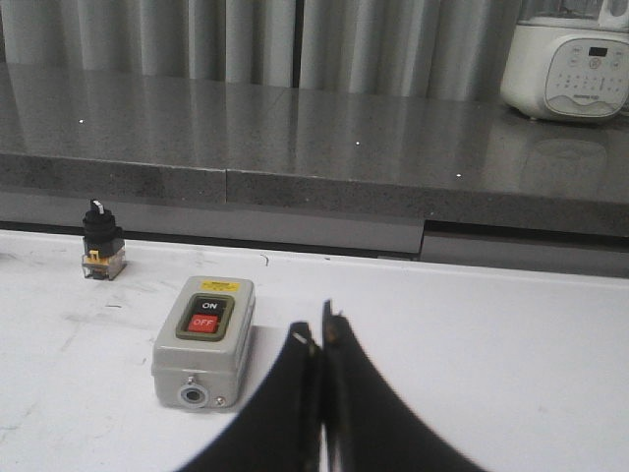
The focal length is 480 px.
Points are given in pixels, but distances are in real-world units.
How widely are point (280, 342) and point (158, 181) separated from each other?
0.230 m

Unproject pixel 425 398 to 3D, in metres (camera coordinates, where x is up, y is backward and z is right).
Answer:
(-0.129, -0.362, 0.084)

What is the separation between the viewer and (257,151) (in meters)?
0.589

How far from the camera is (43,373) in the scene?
1.176ft

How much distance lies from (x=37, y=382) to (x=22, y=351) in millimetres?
41

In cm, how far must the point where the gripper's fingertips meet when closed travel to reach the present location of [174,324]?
24.9

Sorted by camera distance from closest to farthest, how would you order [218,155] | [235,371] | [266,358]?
[235,371], [266,358], [218,155]

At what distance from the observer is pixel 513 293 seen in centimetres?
50.8

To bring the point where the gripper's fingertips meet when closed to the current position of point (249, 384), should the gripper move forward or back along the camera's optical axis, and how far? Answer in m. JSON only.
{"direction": "forward", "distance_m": 0.245}

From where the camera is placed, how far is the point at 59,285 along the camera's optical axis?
1.527 feet

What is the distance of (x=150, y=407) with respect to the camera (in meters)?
0.336

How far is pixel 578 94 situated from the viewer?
81.5 cm

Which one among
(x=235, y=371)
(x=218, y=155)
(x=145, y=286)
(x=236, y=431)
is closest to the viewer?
(x=236, y=431)

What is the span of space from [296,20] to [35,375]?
90.5 centimetres

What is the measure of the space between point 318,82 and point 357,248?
636mm

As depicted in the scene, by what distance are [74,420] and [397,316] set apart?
0.277m

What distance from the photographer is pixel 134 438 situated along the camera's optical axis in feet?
1.023

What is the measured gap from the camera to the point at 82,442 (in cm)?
30.6

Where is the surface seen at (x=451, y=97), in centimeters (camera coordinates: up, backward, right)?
(28.9, -111.1, 32.0)

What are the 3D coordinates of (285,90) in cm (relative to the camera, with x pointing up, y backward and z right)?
(28.4, -103.0, -5.6)

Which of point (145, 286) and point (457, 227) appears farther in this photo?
point (457, 227)

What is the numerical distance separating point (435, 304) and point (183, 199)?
289mm

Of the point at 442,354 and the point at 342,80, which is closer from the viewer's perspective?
the point at 442,354

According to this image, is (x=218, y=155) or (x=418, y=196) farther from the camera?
(x=218, y=155)

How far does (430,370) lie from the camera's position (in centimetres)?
39.1

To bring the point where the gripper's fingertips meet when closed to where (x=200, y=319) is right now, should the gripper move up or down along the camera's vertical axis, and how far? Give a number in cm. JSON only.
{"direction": "down", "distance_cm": 3.5}

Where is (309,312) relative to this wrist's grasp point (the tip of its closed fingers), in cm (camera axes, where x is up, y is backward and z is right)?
(-5.0, -33.7, -0.5)
